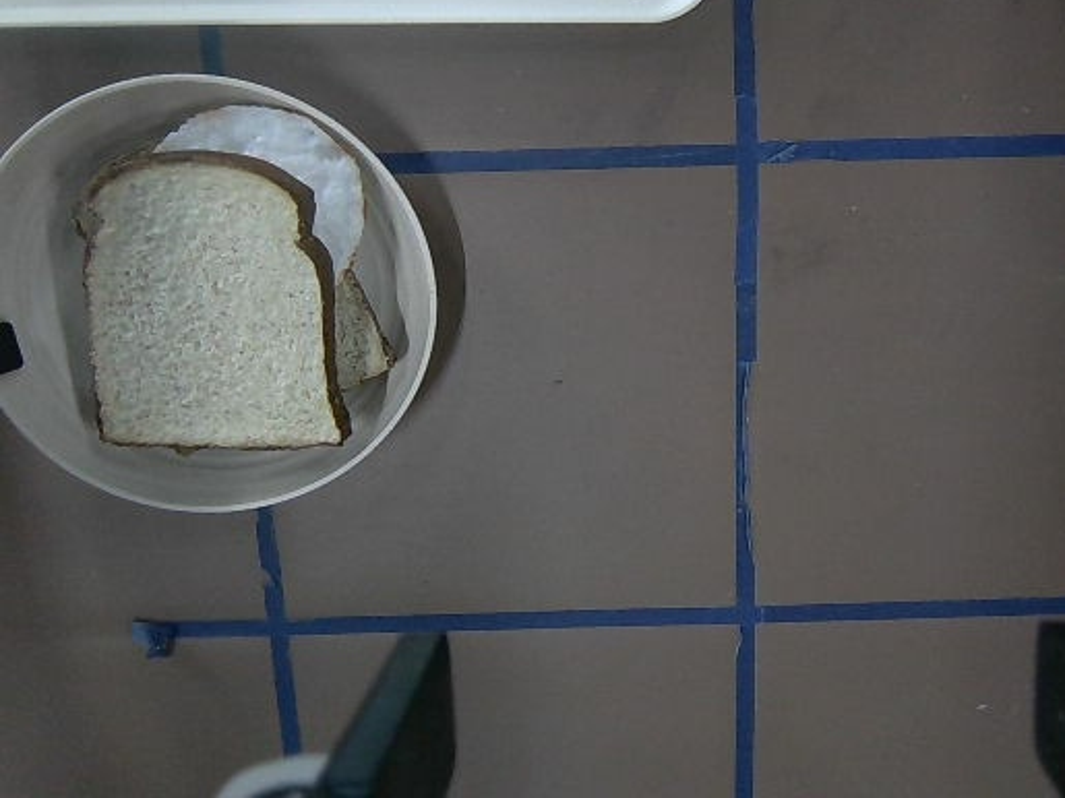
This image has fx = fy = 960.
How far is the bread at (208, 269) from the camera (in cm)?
43.2
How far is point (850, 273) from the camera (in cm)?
46.3
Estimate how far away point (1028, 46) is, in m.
0.442
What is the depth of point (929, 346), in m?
0.471
